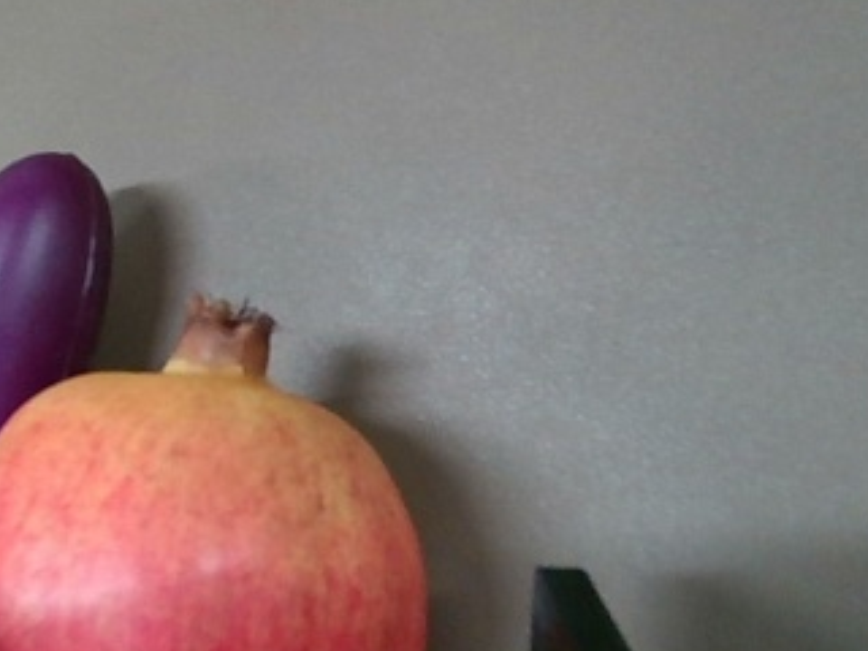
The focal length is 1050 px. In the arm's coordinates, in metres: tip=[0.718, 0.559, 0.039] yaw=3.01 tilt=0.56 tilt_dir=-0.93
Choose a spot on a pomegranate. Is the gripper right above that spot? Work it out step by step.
Pomegranate: pixel (172, 611)
Spot straight below the gripper: (233, 589)
Gap right in the picture ≈ 0.006 m (measured parallel to the ground, though from here the point appears left of the landing spot)
Gap up in the picture ≈ 0.000 m
Picture right, in the arm's axes = (cos(yaw), sin(yaw)) = (cos(3.01), sin(3.01)) = (-0.991, 0.131)
Picture up, in the arm's axes = (-sin(yaw), cos(yaw)) = (-0.131, -0.991)
Move = gap right × picture right + gap up × picture up = 0.006 × (-0.991, 0.131) + 0.000 × (-0.131, -0.991) = (-0.006, 0.001) m
Target = tip + move = (0.718, 0.559) + (-0.006, 0.001) = (0.712, 0.560) m
Length of the move = √((-0.006)² + 0.001²) = 0.006 m
Lined up (within 0.02 m)? 0.006 < 0.02, so yes
